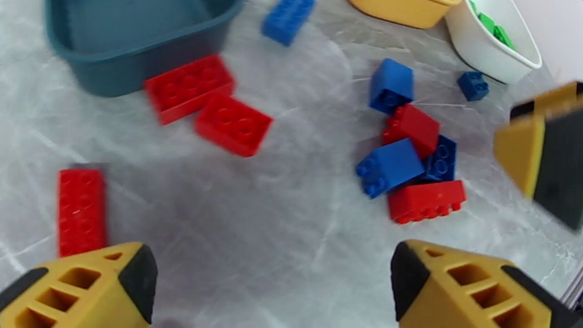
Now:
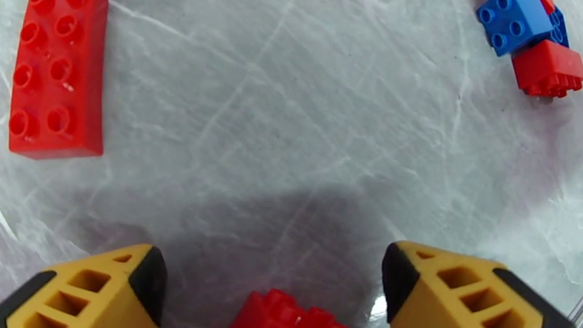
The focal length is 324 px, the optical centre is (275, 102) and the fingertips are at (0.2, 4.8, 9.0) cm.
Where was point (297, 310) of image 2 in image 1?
out of view
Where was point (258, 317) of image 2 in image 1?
out of view
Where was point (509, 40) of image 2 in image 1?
[376, 190]
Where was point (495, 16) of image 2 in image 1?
[366, 172]
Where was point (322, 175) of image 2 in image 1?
[221, 284]
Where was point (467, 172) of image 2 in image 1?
[327, 283]
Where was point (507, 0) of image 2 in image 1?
[372, 162]
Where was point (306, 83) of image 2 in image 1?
[215, 234]
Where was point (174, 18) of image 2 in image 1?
[143, 193]
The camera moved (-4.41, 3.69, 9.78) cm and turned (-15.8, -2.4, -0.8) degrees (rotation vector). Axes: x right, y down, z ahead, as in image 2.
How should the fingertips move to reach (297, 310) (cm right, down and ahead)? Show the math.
Match in image 1: out of view, so can't triangulate
Depth by eye ≈ 7.5 cm
Right of the camera ≈ 0.6 cm
Down from the camera ≈ 5.8 cm
Offset = (right, down, depth) − fingertips = (0.6, 5.8, 7.5) − (0.2, 4.8, 9.0) = (0.4, 1.0, -1.5) cm
Would the fingertips close on that exact spot? yes
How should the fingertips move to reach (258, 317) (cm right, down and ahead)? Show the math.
Match in image 1: out of view, so can't triangulate
Depth by eye ≈ 7.4 cm
Right of the camera ≈ -0.5 cm
Down from the camera ≈ 6.0 cm
Offset = (right, down, depth) − fingertips = (-0.5, 6.0, 7.4) − (0.2, 4.8, 9.0) = (-0.7, 1.2, -1.6) cm
Would the fingertips close on that exact spot? yes
